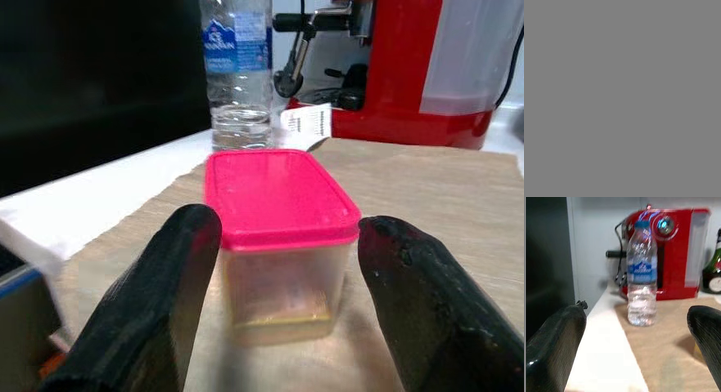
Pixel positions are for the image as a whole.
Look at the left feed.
The camera depth at the point at (27, 209) is 26.2 cm.
Between the box at (282, 221) and the point at (290, 360), the distance is 6.0 cm.
The estimated depth of the box at (282, 221) from the camera is 11.9 cm.
Relative to the camera, the point at (450, 190) sits at a depth of 28.2 cm.
The estimated depth of the point at (290, 360) from the camera is 13.4 cm.
The z-distance from the camera to the point at (330, 360) is 13.3 cm.
The point at (450, 190) and the point at (330, 360) are 21.3 cm apart.
From the lens, the point at (333, 27) is about 44.1 cm away.
